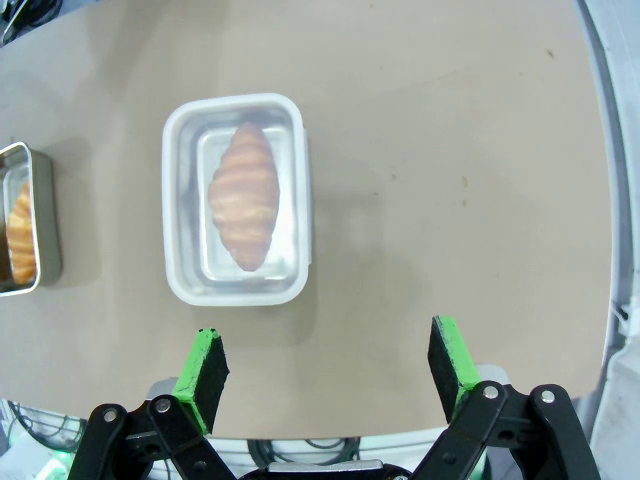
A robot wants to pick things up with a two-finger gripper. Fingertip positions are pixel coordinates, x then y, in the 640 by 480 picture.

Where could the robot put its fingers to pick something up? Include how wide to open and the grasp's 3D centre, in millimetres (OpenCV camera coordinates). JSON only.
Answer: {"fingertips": [[156, 200], [189, 198]], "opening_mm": 40, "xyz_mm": [-159, -51, 365]}

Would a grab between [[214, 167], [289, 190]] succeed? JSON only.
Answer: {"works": true}

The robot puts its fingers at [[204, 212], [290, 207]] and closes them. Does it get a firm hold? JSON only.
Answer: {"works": true}

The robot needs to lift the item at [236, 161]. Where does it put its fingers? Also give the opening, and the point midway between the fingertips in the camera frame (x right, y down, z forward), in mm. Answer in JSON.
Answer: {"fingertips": [[205, 194], [289, 193]], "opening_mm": 86, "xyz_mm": [-74, -53, 351]}

